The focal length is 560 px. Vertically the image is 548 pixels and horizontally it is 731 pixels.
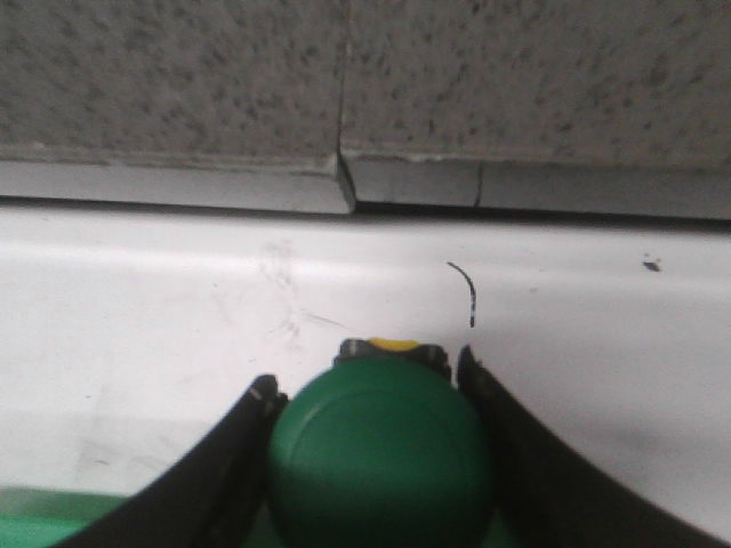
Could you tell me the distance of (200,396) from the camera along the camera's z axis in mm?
224

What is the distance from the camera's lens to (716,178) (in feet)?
0.449

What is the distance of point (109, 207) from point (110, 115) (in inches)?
4.28

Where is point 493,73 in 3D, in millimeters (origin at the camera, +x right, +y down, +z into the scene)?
(31, -44, 133)

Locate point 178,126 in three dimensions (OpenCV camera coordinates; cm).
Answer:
(-4.5, -3.3, 13.9)

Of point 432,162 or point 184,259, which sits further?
point 184,259

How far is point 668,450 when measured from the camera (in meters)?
0.207

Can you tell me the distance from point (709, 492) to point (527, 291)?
0.095 metres

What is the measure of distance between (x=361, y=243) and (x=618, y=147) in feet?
0.381

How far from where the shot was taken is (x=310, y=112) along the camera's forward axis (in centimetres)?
13.6

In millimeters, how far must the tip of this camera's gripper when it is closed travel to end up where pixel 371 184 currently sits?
68

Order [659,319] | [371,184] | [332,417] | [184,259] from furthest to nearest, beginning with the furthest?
1. [184,259]
2. [659,319]
3. [371,184]
4. [332,417]

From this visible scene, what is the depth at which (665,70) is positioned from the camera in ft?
0.426

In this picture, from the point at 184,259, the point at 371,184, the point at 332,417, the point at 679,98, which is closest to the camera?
the point at 332,417

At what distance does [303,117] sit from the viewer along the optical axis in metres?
0.136

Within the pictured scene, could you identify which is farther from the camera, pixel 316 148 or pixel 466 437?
pixel 316 148

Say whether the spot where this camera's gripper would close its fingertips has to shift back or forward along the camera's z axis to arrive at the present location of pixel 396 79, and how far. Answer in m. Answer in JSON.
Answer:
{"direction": "forward", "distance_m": 0.019}

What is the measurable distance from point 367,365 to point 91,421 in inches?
6.85

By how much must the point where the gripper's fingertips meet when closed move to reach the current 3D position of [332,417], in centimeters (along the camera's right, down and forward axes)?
(-0.8, -0.7, -2.8)

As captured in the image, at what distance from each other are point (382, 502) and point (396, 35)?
0.343 ft

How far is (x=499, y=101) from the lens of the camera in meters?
0.132

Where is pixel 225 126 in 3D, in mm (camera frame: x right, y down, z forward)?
(-33, -33, 138)

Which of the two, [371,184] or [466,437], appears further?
[371,184]

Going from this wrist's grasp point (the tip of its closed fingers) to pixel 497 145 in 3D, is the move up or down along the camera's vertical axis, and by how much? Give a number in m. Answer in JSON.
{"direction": "up", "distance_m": 0.059}

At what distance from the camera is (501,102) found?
132 mm

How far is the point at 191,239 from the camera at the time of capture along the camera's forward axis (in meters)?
0.234

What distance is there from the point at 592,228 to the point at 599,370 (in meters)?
0.054
